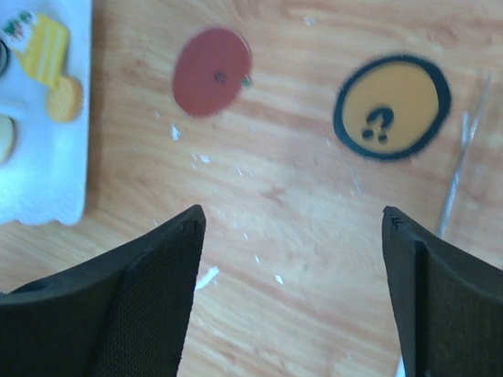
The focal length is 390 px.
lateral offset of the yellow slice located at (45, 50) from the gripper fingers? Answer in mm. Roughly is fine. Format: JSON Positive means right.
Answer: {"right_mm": -260}
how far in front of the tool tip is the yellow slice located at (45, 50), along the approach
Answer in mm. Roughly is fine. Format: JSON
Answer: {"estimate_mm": 256}
